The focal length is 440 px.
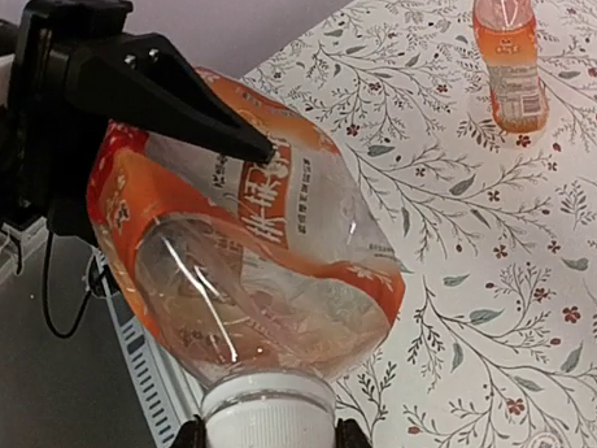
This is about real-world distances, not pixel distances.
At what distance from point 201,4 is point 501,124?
18.46 inches

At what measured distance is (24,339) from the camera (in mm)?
582

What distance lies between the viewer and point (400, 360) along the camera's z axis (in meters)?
0.388

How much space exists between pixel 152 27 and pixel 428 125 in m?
0.428

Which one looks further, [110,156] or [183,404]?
[183,404]

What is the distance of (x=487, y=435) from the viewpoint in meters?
0.326

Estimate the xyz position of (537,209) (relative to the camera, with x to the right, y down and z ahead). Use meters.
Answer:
(0.241, -0.013, 0.402)

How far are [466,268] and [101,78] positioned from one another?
1.202 ft

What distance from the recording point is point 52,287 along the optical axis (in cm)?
60.8

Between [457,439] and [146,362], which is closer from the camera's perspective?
[457,439]

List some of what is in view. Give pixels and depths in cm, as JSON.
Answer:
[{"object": "squat orange-labelled bottle", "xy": [238, 255], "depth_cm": 11.9}]

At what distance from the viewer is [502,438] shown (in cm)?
31.9

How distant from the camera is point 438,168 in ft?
1.537

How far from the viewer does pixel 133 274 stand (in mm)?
116

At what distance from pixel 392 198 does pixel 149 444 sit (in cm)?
38.2

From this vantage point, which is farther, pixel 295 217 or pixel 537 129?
pixel 537 129

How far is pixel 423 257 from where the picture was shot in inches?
16.80

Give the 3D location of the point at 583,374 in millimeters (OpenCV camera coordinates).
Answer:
(249, 130, 316)
